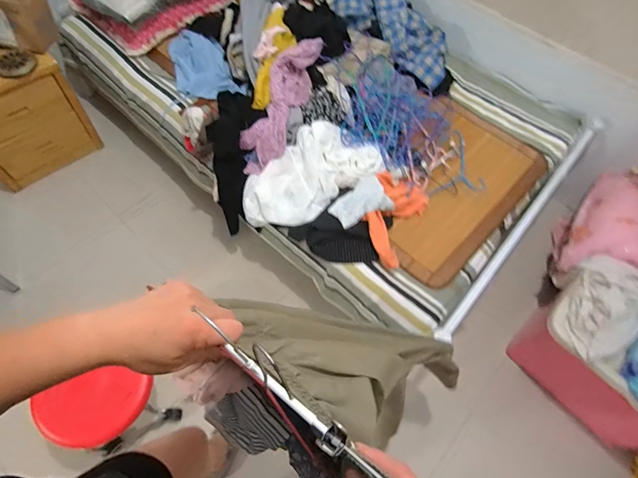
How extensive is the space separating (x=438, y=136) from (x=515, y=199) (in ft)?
1.23

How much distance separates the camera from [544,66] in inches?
69.39

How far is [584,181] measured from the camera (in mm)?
1757

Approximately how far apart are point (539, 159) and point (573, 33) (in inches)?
24.11

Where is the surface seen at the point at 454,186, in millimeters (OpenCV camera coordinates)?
(515, -200, 1424)

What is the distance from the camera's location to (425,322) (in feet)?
3.71

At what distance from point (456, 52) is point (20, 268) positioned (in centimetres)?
245.8

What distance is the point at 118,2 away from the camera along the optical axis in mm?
1392

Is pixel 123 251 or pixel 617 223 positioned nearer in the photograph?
pixel 617 223

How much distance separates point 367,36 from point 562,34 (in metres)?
0.88

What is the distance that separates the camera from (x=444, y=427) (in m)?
1.39

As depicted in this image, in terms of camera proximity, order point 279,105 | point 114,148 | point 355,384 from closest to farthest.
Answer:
1. point 355,384
2. point 279,105
3. point 114,148

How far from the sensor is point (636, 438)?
4.384 ft

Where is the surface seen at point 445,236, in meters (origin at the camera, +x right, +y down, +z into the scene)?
(0.435, -0.008, 1.293)

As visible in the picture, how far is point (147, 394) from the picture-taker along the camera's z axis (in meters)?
1.05

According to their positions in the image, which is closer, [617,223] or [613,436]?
[613,436]

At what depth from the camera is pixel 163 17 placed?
4.994 ft

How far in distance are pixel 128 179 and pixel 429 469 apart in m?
1.82

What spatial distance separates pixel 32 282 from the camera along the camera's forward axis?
66.88 inches

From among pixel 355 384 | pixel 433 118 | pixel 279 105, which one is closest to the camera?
pixel 355 384

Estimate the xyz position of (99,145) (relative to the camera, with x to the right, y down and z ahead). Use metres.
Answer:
(-1.116, -0.473, 1.765)

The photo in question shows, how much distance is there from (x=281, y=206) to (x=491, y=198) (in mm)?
788
